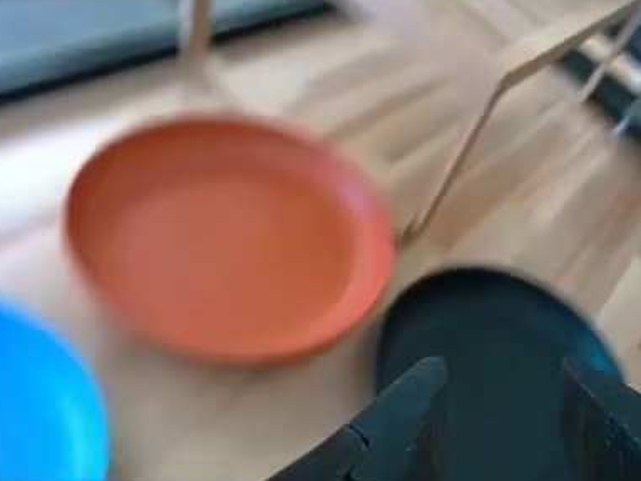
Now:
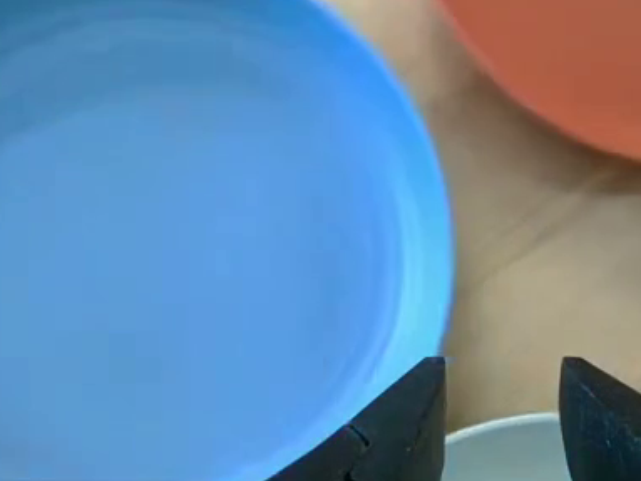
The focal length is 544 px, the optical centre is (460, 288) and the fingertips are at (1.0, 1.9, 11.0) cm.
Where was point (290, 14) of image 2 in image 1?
out of view
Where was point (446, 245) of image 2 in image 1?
[103, 437]
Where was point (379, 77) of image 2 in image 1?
[44, 337]
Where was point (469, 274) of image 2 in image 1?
[129, 458]
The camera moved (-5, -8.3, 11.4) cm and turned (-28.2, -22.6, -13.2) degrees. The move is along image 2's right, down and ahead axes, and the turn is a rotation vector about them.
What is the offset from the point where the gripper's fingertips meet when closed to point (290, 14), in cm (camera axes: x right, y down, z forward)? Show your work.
In image 1: out of view, so can't triangulate
Depth by eye ~ 19.1 cm
Right of the camera = (x - centre x) * depth / focal length = (290 - 460) * 19.1 / 544 = -6.0 cm
Down from the camera = (y - centre y) * depth / focal length = (14 - 288) * 19.1 / 544 = -9.6 cm
Offset = (right, down, depth) - fingertips = (-6.0, -9.6, 19.1) - (1.0, 1.9, 11.0) = (-7.0, -11.5, 8.1) cm
Between the fingers? no
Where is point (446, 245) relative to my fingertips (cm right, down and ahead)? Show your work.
In image 1: (103, 437)
Lens distortion: small
Without the rotation = (103, 437) rotated by (28.2, 22.6, 13.2) degrees = (364, 109)
Shift in y = 109 - 245 = -136 px
Pixels from centre = 109 - 288 = -179 px
Depth = (focal length * move down - pixels from centre * move ahead) / shift = (544 * (-8.3) - (-179) * 11.4) / (-136) = (-4515.2 - (-2040.6)) / (-136) = -2474.6 / (-136) = 18.2 cm
Right of the camera = (x - centre x) * depth / focal length = (446 - 460) * 18.2 / 544 = -0.5 cm
Down from the camera = (y - centre y) * depth / focal length = (245 - 288) * 18.2 / 544 = -1.4 cm
Offset = (right, down, depth) - fingertips = (-0.5, -1.4, 18.2) - (1.0, 1.9, 11.0) = (-1.5, -3.3, 7.2) cm
Between the fingers? no
